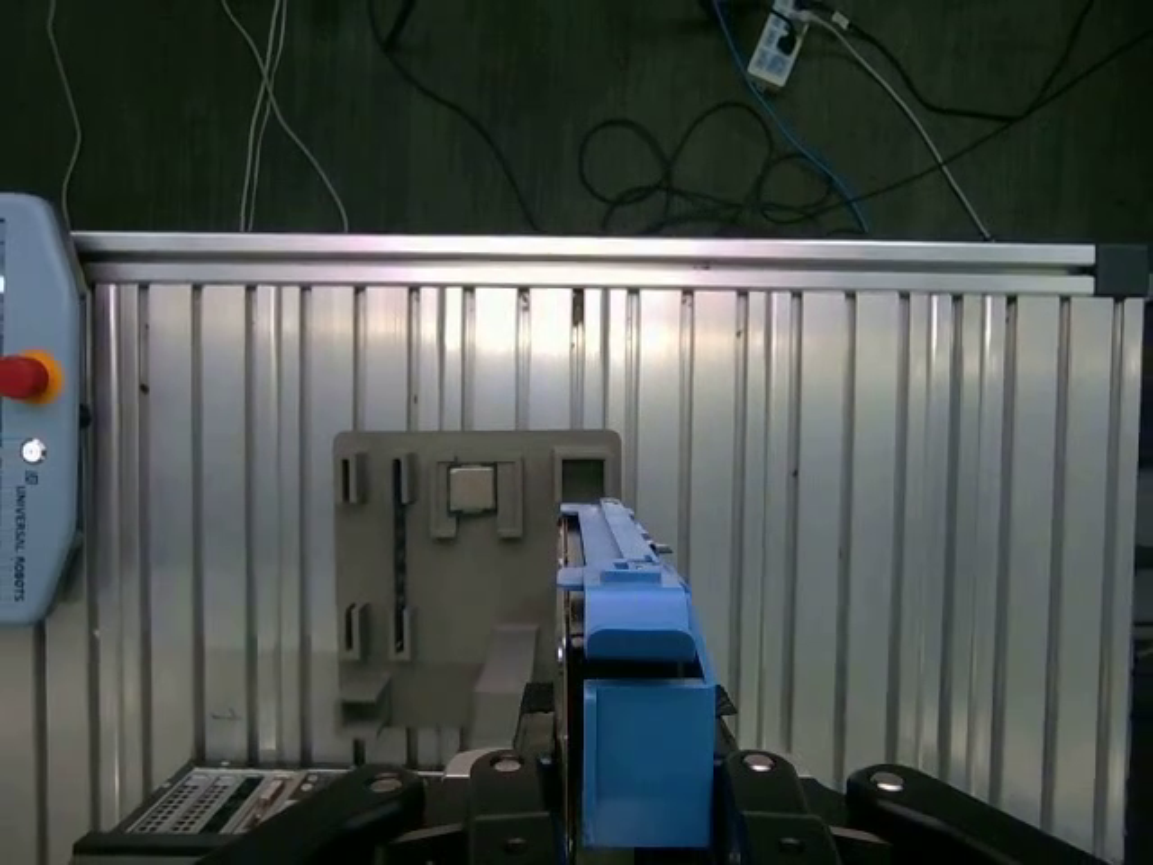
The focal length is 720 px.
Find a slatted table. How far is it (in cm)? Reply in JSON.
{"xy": [901, 541], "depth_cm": 52.9}
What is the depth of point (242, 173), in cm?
135.9
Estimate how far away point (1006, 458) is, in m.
0.53
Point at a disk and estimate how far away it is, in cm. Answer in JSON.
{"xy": [640, 721], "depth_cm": 11.2}
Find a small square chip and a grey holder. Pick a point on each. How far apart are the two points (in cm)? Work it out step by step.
Small square chip: at (472, 489), depth ≈ 50.8 cm
Grey holder: at (478, 541), depth ≈ 51.7 cm
Difference across the image ≈ 3.8 cm
Depth difference = 51.7 − 50.8 = 0.9 cm
Total distance = √(difference across the image² + depth difference²) = √(3.8² + 0.9²) = 3.9 cm
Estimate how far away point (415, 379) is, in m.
0.53
